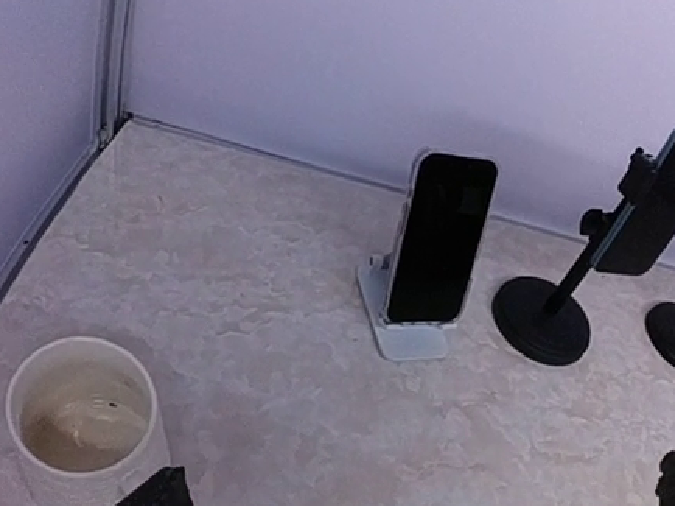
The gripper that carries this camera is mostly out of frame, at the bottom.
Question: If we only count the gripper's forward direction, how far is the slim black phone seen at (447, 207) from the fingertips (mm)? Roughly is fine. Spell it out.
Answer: three hundred twenty-nine millimetres

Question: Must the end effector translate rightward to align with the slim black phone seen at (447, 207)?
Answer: yep

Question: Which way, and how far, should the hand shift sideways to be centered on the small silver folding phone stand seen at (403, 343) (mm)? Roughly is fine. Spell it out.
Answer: left fourteen millimetres

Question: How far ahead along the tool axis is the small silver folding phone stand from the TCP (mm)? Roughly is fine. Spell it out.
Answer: three hundred twenty-two millimetres

